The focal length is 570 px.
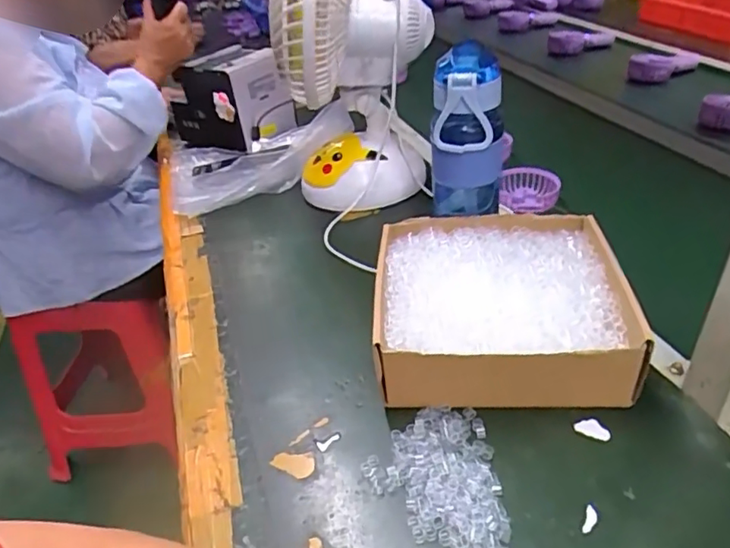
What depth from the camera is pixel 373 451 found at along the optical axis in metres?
0.440

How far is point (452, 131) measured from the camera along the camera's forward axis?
1.850ft

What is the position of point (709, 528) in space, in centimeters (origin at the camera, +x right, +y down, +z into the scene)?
(22.5, 16.7, 37.4)

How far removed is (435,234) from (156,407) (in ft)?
2.816

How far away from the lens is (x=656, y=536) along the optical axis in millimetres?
374

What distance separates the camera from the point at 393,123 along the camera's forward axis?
0.884 metres

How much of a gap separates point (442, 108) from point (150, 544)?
1.467 ft

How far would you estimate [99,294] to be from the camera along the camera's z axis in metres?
1.034

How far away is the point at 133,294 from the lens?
1050mm

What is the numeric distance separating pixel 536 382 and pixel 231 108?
0.635 meters

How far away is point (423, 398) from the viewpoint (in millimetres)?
465

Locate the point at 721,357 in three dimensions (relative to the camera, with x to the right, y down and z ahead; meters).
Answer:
(0.262, 0.061, 0.421)

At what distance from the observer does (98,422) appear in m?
1.194

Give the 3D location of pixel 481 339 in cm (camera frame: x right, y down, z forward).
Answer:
(9.2, 5.2, 44.9)

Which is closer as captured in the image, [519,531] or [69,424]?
[519,531]

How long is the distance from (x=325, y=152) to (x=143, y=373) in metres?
0.662

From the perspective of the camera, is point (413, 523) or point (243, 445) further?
point (243, 445)

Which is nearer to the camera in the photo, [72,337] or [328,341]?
[328,341]

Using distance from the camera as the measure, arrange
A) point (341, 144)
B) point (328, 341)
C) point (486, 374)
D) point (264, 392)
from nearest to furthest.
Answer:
point (486, 374), point (264, 392), point (328, 341), point (341, 144)

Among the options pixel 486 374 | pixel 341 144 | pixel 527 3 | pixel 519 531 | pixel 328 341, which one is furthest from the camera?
pixel 527 3

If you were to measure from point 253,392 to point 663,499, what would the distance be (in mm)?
333

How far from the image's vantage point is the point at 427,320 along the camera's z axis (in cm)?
48.3

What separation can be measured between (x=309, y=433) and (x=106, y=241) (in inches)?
27.95
